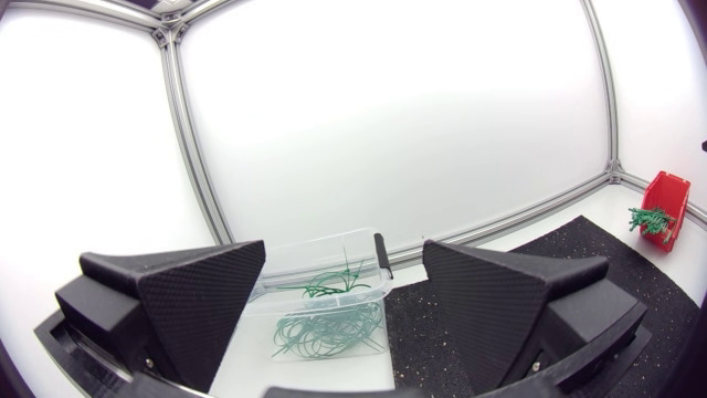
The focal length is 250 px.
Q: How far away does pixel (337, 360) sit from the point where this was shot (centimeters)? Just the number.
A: 36.2
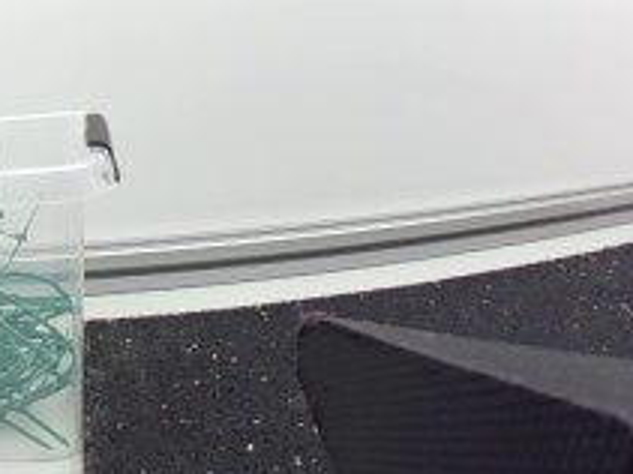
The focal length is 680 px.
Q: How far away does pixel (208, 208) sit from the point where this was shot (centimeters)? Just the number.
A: 64.5
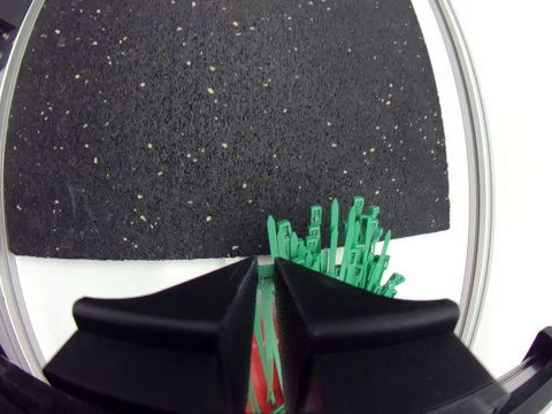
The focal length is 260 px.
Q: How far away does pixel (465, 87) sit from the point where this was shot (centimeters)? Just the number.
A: 33.7
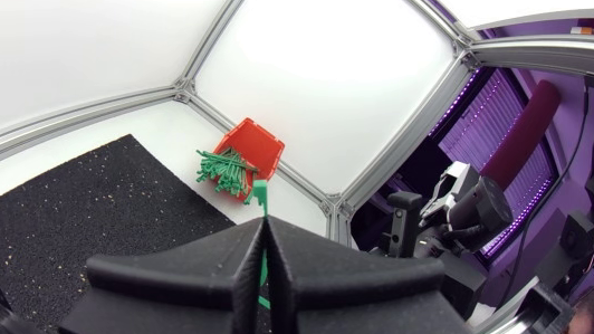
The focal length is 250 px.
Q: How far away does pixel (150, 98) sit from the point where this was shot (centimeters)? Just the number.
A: 63.5
